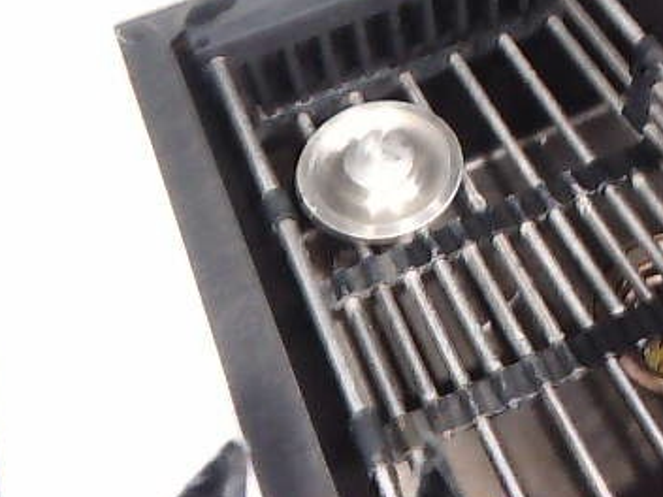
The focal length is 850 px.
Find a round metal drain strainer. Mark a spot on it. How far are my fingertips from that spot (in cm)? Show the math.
Where the fingertips would meet: pixel (329, 474), depth ≈ 9.5 cm
Round metal drain strainer: pixel (383, 166), depth ≈ 43.3 cm
Forward = object depth - fingertip depth = 43.3 - 9.5 = 33.8 cm
Right of the fingertips ≈ -0.6 cm
Down from the fingertips ≈ -2.0 cm
Distance = √(forward² + right² + down²) = √(33.8² + (-0.6)² + (-2.0)²) = 33.9 cm
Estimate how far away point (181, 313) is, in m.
0.342
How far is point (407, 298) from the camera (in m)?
0.417
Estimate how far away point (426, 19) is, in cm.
47.1
